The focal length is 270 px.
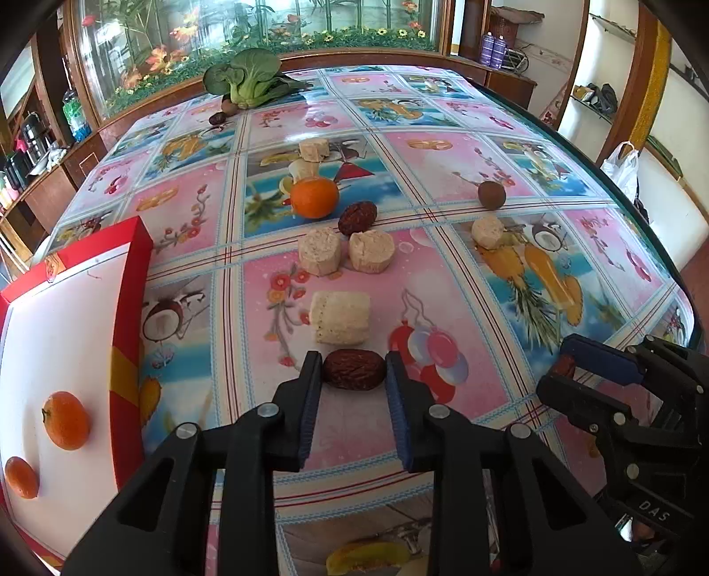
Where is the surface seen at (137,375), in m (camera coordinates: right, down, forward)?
(-0.120, 0.047, 0.113)

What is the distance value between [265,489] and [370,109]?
1.256ft

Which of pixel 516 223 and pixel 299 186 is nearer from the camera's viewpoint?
pixel 299 186

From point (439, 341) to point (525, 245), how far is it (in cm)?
10.9

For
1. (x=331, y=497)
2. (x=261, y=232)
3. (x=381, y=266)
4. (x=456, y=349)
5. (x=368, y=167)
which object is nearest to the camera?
(x=331, y=497)

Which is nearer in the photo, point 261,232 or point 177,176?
point 261,232

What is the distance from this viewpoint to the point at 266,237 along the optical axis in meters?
0.17

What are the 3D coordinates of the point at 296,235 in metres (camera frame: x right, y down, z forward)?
(-0.036, -0.037, 0.170)

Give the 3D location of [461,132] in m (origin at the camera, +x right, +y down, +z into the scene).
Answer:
(0.133, -0.192, 0.269)

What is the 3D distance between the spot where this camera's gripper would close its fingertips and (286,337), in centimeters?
3.4

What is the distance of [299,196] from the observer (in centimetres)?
16.1

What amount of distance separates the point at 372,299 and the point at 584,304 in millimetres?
154

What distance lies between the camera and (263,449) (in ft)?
0.20

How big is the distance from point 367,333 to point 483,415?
69 millimetres

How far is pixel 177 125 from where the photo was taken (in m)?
0.32

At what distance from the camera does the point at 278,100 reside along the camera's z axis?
33.8 cm

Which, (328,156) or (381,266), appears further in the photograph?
(328,156)

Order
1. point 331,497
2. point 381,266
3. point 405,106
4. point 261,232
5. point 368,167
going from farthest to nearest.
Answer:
point 405,106, point 368,167, point 261,232, point 381,266, point 331,497

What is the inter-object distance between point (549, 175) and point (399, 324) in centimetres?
27.5

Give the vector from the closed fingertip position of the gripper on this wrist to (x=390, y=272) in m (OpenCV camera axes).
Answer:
(0.022, -0.046, 0.023)

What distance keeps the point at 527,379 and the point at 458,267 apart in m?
0.08

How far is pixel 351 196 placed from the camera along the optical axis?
0.19m

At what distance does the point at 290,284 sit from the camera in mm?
149

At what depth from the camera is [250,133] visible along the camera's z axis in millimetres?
267

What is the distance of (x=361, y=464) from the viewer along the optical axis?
0.10 m

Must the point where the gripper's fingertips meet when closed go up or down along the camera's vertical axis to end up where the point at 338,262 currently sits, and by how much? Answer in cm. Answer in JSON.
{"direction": "up", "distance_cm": 5.1}

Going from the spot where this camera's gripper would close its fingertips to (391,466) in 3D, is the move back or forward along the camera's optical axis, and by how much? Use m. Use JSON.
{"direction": "back", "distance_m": 0.033}
